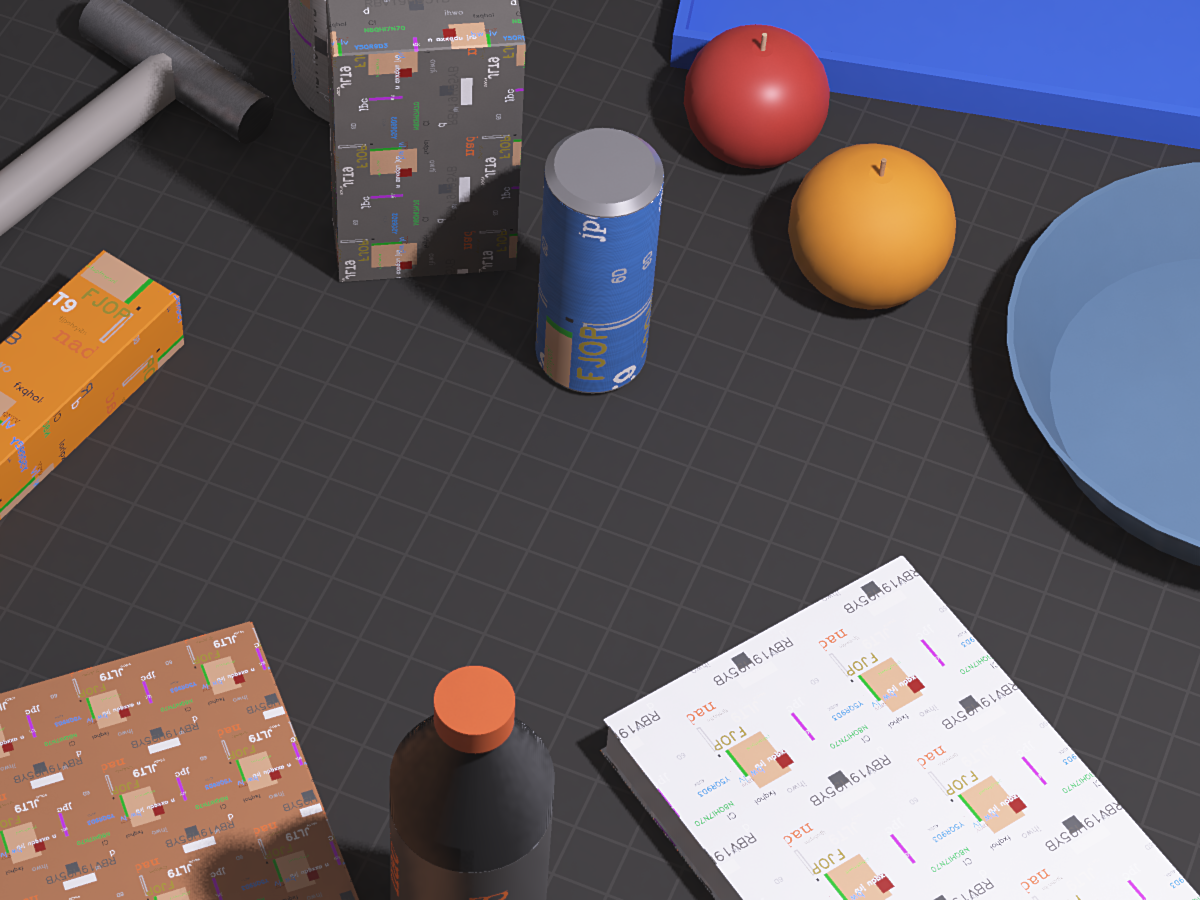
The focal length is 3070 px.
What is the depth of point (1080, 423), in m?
1.451
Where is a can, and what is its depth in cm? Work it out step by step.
Pixel: (597, 258)
Opposite edges: (540, 257), (655, 263)
Size in pixels = √((655 − 540)² + (263 − 257)²) = 115 px
Physical size ≈ 5.3 cm
Depth = focal length × physical size ÷ size in pixels = 3070 × 5.3 ÷ 115 = 141.5 cm
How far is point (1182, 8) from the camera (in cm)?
162.3
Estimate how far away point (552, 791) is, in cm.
117.5
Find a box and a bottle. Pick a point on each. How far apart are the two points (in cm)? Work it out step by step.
Box: at (425, 135), depth ≈ 141.0 cm
Bottle: at (471, 798), depth ≈ 114.8 cm
Offset across the image ≈ 27.7 cm
Depth offset = 141.0 − 114.8 = 26.2 cm
Distance = √(offset across the image² + depth offset²) = √(27.7² + 26.2²) = 38.1 cm
